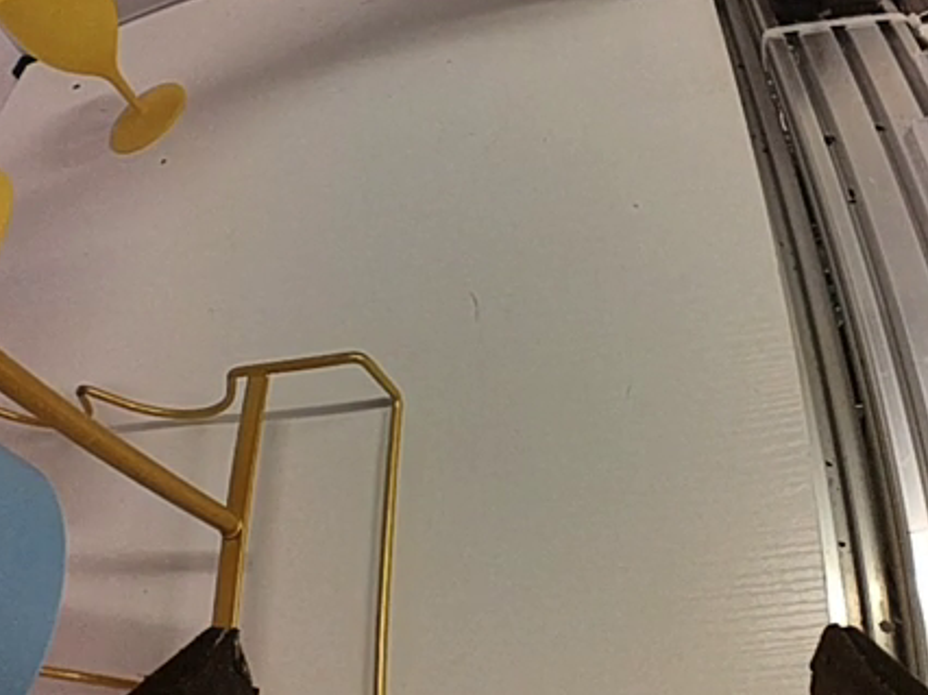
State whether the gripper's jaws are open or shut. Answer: open
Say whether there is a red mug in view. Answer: No, there is no red mug in view.
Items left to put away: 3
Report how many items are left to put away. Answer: There are 3 items left to put away.
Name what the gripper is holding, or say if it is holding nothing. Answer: nothing
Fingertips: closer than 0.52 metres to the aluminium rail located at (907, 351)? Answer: Yes.
